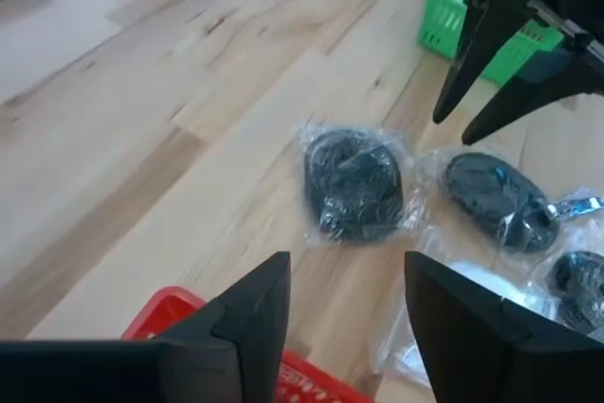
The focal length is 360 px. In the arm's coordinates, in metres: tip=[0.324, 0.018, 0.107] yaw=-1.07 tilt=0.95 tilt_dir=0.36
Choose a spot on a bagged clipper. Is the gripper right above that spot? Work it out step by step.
Bagged clipper: pixel (364, 199)
Where the gripper would land: (298, 350)
Offset right in the image ≈ 0.041 m
Offset up in the image ≈ 0.100 m
Image right, in the arm's axes = (cos(yaw), sin(yaw)) = (cos(-1.07), sin(-1.07)) = (0.480, -0.877)
Image up, in the arm's axes = (-sin(yaw), cos(yaw)) = (0.877, 0.480)
Move = offset right × image right + offset up × image up = 0.041 × (0.480, -0.877) + 0.100 × (0.877, 0.480) = (0.107, 0.012) m
New position = tip + move = (0.324, 0.018) + (0.107, 0.012) = (0.431, 0.030) m
Length of the move = √(0.107² + 0.012²) = 0.108 m
Lined up (within 0.02 m)? 0.108 ≥ 0.02, so no
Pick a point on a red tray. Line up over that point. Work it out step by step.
Red tray: pixel (307, 385)
Where the gripper would land: (298, 350)
Offset right in the image ≈ -0.002 m
Offset up in the image ≈ -0.023 m
Image right, in the arm's axes = (cos(yaw), sin(yaw)) = (cos(-1.07), sin(-1.07)) = (0.480, -0.877)
Image up, in the arm's axes = (-sin(yaw), cos(yaw)) = (0.877, 0.480)
Move = offset right × image right + offset up × image up = -0.002 × (0.480, -0.877) + (-0.023) × (0.877, 0.480) = (-0.021, -0.009) m
New position = tip + move = (0.324, 0.018) + (-0.021, -0.009) = (0.303, 0.009) m
Length of the move = √((-0.021)² + (-0.009)²) = 0.023 m
Lined up already (within 0.02 m)? 0.023 ≥ 0.02, so no
